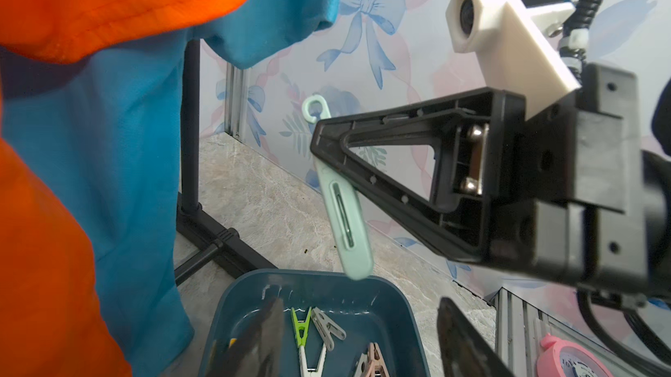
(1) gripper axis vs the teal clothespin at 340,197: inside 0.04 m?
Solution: yes
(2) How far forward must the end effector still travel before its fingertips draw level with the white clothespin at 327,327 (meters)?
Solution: 0.178 m
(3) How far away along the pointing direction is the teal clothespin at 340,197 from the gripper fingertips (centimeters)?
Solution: 3.8 cm
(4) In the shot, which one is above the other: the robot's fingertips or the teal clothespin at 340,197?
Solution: the teal clothespin at 340,197
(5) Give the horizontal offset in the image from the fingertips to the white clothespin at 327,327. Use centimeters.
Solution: 4.7 cm to the left
